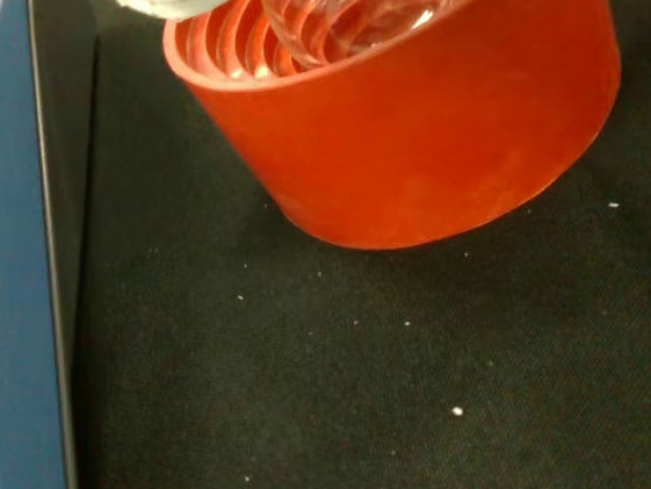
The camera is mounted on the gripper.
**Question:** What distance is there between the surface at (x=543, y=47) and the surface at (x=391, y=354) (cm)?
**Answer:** around 6.5 centimetres

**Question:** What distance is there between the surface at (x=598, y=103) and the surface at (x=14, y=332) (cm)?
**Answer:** around 12.8 centimetres

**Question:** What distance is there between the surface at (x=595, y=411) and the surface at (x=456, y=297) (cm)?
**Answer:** around 3.5 centimetres

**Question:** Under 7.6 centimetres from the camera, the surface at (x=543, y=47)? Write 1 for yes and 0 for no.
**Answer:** 0

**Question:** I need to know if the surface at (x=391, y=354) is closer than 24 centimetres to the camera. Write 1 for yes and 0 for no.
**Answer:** 1

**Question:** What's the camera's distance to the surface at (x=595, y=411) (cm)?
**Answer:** around 11.7 centimetres

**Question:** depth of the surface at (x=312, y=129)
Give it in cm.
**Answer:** around 13.5 centimetres

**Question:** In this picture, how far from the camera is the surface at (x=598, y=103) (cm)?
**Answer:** around 15.1 centimetres

